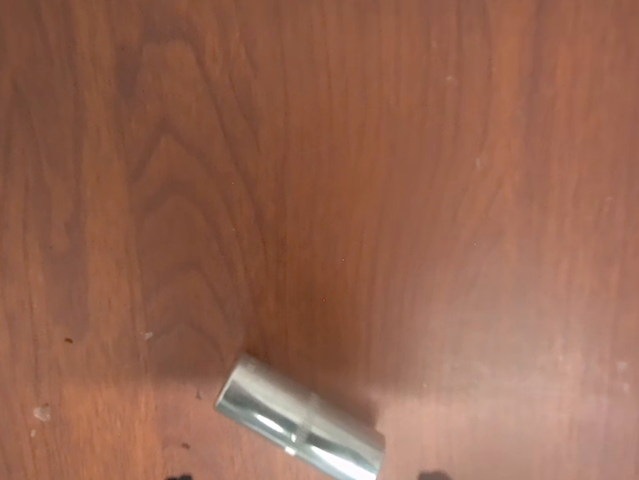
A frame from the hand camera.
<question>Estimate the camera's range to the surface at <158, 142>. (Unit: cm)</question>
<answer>11.7</answer>
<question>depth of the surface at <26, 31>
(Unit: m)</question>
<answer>0.112</answer>
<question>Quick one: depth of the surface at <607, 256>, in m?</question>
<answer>0.119</answer>
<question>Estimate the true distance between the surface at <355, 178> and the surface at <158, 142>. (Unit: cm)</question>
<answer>5.5</answer>
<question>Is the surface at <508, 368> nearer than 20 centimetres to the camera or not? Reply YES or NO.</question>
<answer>YES</answer>
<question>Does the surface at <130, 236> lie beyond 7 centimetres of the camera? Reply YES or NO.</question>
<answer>YES</answer>
